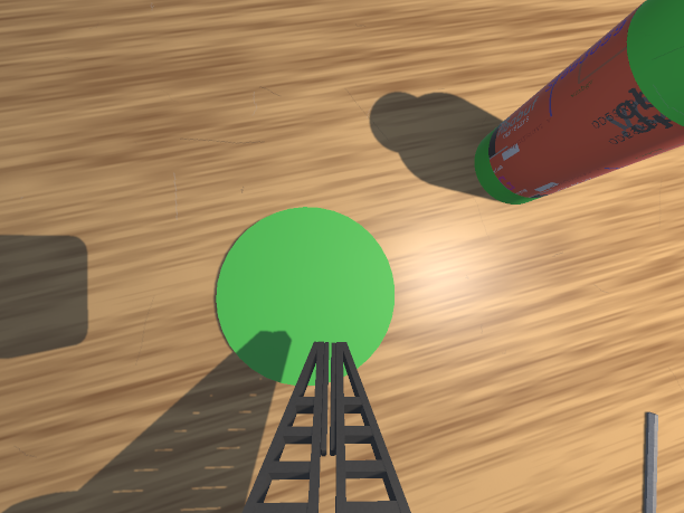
<question>Are the camera and the hex key at (651, 467) separated by more than 0.09 m? Yes or no?</question>
<answer>Yes</answer>
<question>Does the bottle at (605, 105) appear closer to the camera than the coaster at (304, 292) in this picture? Yes or no?</question>
<answer>Yes</answer>
<question>Distance, the bottle at (605, 105) to the hex key at (651, 467) in meters? Leave out the unit.</question>
<answer>0.216</answer>
